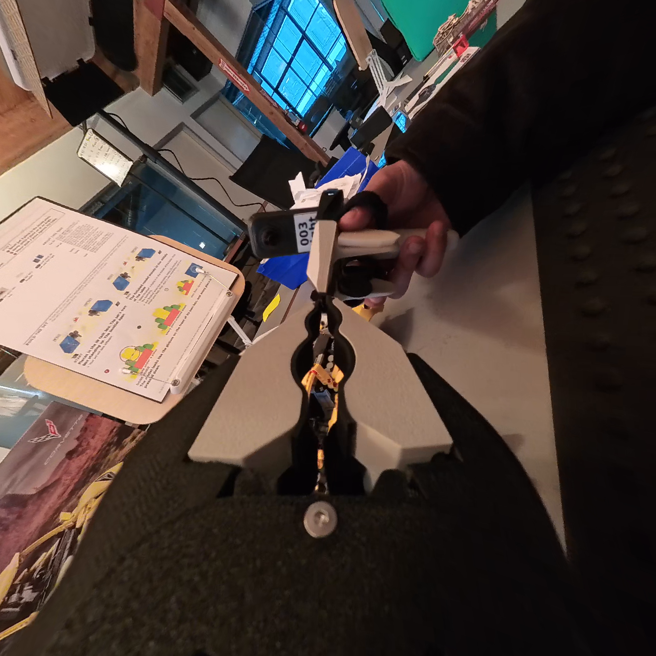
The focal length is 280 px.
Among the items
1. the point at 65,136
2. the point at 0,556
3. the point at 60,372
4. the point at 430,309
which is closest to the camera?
the point at 430,309

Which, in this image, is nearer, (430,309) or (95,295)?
(430,309)

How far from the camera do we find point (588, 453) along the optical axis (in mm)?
124

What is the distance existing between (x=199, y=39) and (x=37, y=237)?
14.998 ft

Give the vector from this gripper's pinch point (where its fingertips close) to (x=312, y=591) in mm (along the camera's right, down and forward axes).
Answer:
(-2, 54, -111)

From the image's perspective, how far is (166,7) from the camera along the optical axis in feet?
10.68

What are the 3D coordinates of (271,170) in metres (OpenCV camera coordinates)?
(-0.294, -0.823, 1.440)

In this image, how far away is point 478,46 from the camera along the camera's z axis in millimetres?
595

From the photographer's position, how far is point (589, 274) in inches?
6.42

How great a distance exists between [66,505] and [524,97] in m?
0.67

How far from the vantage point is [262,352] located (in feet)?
0.32

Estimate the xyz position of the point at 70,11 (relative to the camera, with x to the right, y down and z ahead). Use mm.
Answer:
(-501, -618, 536)

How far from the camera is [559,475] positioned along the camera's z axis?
0.13 meters

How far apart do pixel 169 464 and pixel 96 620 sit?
1.01 inches

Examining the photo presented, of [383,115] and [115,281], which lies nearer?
[115,281]

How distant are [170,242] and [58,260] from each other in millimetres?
190

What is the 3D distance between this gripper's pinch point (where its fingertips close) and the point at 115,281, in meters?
0.54

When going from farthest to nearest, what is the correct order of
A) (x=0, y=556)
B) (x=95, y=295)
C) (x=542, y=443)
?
(x=95, y=295) → (x=0, y=556) → (x=542, y=443)

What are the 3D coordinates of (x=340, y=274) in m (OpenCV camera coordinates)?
(0.010, -0.041, 0.211)

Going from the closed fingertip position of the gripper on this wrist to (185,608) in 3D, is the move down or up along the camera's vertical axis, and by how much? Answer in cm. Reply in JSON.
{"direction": "down", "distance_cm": 5.5}

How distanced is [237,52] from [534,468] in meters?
6.53

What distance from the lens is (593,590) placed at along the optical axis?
0.10 meters

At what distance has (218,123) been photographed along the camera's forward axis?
193.80 inches

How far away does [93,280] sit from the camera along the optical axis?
0.51 m

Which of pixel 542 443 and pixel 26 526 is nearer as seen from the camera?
pixel 542 443

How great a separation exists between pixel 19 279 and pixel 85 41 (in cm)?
55.8

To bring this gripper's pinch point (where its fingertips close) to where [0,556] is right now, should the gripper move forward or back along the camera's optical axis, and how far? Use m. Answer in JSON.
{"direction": "forward", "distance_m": 0.175}
